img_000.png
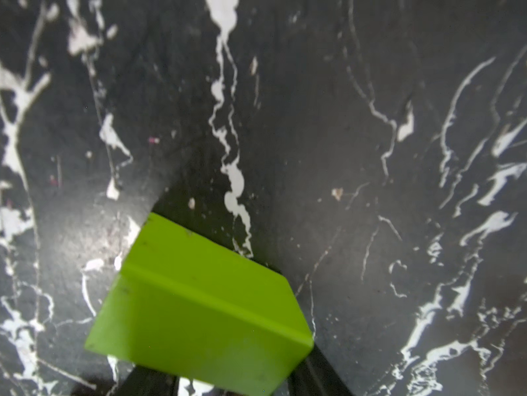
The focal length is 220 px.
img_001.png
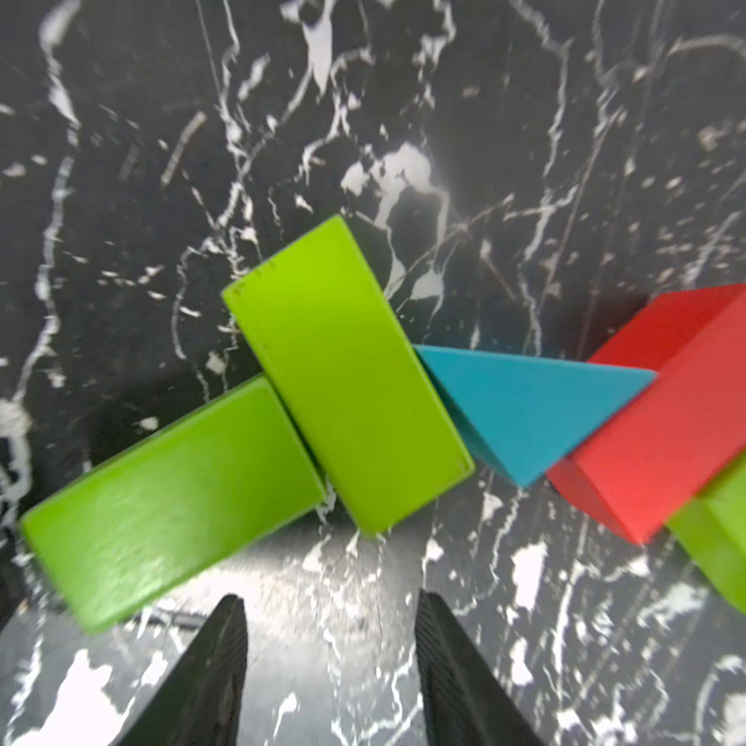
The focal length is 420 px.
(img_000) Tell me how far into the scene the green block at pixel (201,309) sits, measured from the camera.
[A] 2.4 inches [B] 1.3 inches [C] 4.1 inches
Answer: [A] 2.4 inches
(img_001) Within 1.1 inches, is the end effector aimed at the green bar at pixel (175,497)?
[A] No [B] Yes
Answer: [A] No
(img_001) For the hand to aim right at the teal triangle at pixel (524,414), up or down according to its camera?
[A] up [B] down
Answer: [A] up
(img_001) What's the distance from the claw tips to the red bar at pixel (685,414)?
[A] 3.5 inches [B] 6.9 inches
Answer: [A] 3.5 inches
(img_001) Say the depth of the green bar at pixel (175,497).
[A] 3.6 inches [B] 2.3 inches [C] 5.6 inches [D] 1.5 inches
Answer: [A] 3.6 inches
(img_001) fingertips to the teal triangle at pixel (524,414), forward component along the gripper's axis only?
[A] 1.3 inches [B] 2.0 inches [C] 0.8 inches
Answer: [C] 0.8 inches
